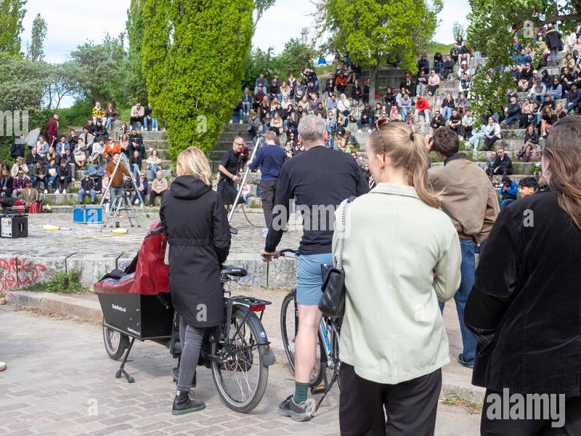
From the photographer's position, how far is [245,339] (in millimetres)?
6216

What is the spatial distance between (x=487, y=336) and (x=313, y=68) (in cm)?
3439

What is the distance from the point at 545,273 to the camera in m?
3.03

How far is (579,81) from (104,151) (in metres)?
14.1

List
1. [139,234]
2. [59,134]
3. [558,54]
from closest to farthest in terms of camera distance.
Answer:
[139,234] → [558,54] → [59,134]

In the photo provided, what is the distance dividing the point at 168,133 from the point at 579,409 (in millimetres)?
25646

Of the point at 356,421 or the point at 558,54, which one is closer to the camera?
the point at 356,421

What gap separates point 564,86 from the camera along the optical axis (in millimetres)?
23113

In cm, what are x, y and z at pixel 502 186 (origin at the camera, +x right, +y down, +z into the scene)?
(474, -71, 1837)

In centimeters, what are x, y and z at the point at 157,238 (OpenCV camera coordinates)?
(-102, 16, 636)

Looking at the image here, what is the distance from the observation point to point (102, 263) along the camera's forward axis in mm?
11154

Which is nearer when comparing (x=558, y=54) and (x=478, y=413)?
(x=478, y=413)

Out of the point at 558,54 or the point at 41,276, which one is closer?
the point at 41,276

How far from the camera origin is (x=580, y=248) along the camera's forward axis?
9.83 ft

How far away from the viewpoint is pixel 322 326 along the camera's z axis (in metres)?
6.29

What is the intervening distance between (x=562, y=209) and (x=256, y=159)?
10055 millimetres

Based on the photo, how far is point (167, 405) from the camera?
630 centimetres

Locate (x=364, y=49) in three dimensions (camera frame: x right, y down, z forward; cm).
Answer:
(299, -681, 3357)

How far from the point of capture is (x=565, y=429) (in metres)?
3.11

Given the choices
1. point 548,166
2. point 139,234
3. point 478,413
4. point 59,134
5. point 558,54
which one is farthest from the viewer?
point 59,134

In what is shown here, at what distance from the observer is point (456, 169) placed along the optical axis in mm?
6892

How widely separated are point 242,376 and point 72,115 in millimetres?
35932

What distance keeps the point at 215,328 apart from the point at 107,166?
577 inches
